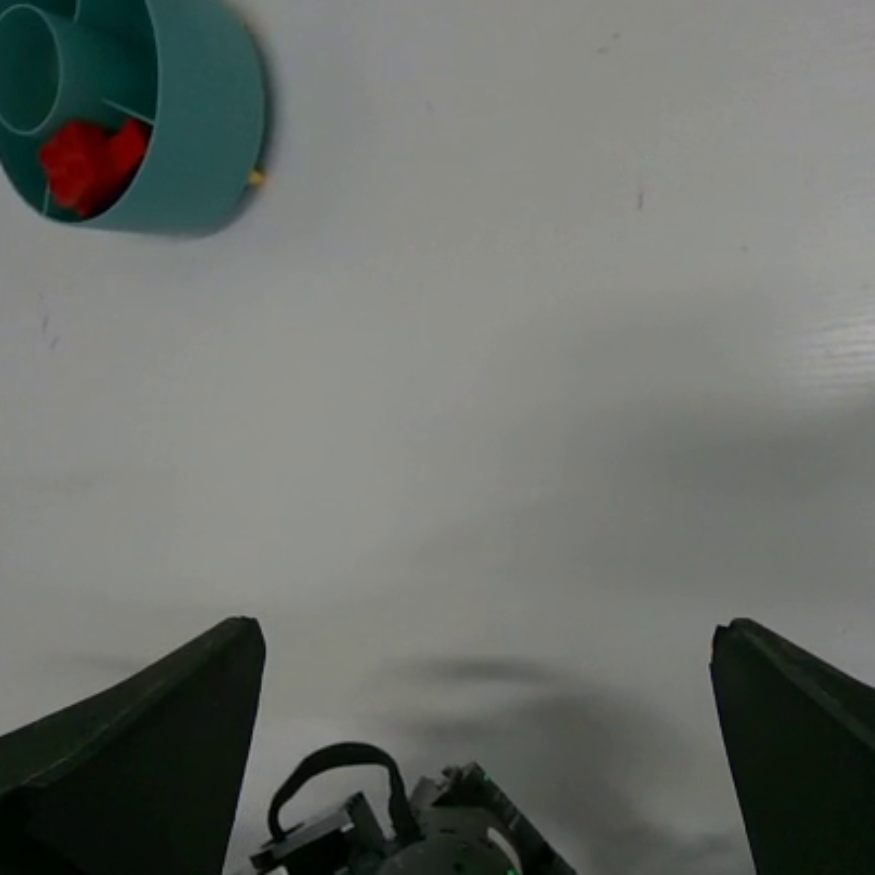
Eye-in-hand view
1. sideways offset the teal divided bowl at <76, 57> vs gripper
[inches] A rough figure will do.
8in to the left
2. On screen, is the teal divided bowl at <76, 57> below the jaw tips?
no
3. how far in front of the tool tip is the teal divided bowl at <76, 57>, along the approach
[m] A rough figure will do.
roughly 0.37m
